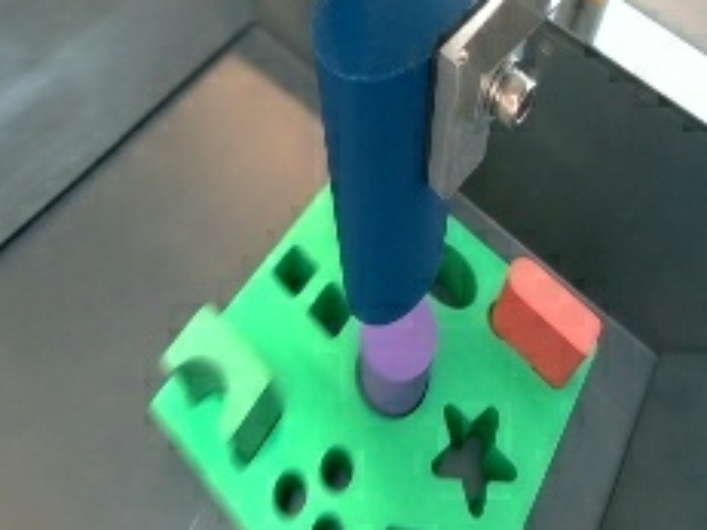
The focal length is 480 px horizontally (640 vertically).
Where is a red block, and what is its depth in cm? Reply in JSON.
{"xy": [534, 314], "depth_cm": 31.4}
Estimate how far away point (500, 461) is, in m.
0.326
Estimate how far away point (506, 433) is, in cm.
32.6
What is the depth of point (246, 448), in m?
0.295
